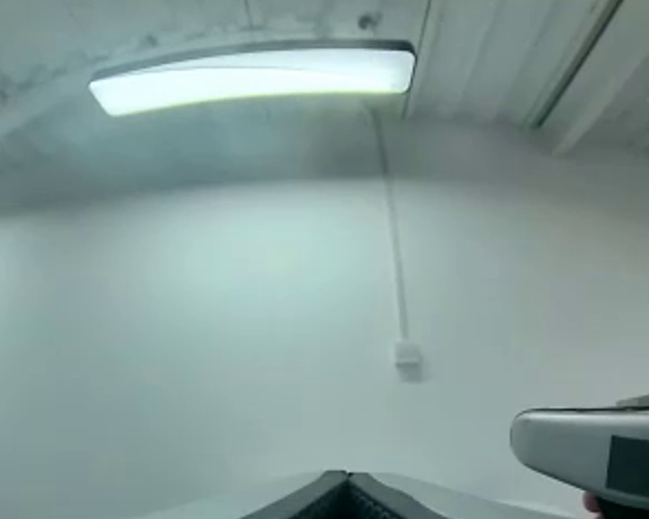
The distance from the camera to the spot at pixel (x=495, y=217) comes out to 1.5 metres.
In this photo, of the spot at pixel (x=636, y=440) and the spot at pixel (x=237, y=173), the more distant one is the spot at pixel (x=237, y=173).
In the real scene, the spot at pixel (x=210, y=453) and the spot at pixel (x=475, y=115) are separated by 2.1 metres, point to point.
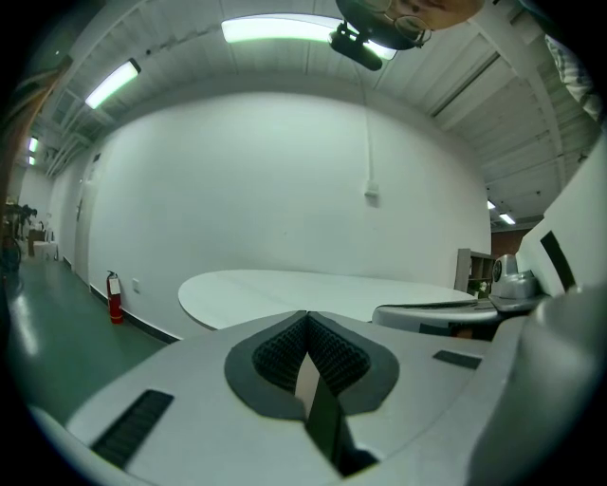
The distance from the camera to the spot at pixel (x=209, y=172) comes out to 0.8 metres.
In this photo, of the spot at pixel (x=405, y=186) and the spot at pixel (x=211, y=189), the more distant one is the spot at pixel (x=405, y=186).
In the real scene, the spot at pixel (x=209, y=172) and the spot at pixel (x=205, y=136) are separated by 0.3 metres, point to point.
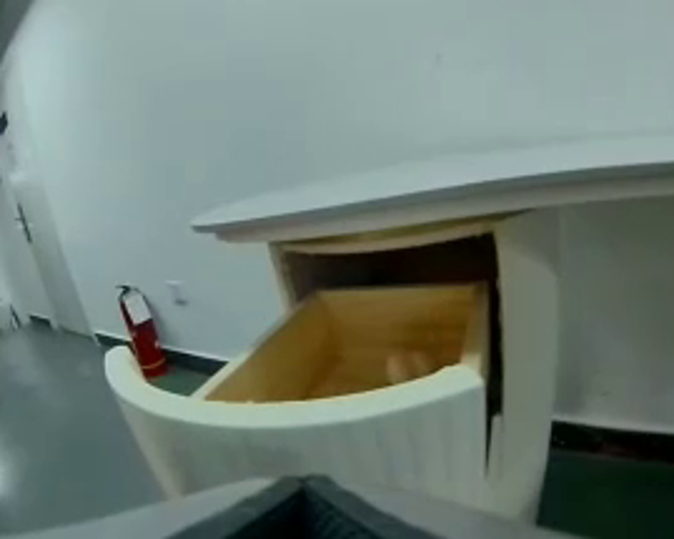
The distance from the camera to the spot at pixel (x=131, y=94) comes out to 1.3 metres.
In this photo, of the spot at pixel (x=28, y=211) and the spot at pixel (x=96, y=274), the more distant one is the spot at pixel (x=28, y=211).
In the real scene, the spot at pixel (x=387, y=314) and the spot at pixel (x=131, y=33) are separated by 1.4 metres, point to point.
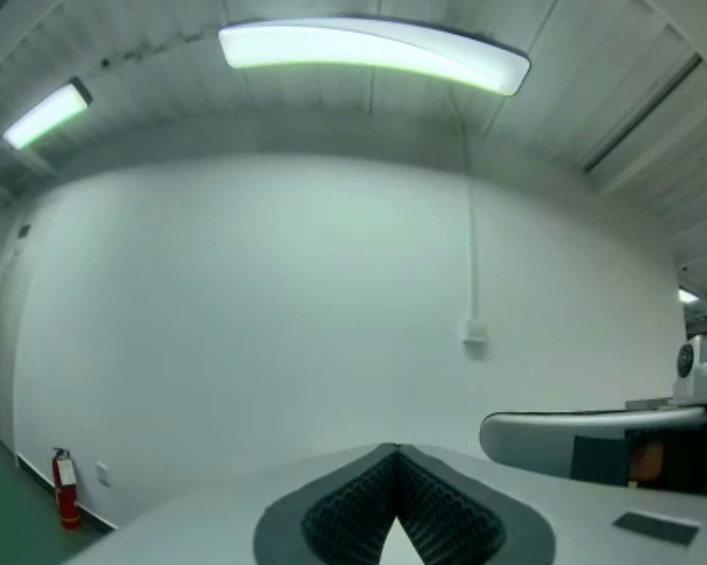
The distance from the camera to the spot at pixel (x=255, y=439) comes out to 0.8 metres.
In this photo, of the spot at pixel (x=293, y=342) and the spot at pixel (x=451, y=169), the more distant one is the spot at pixel (x=451, y=169).
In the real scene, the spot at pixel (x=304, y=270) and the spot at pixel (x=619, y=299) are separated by 1.8 metres, point to point.
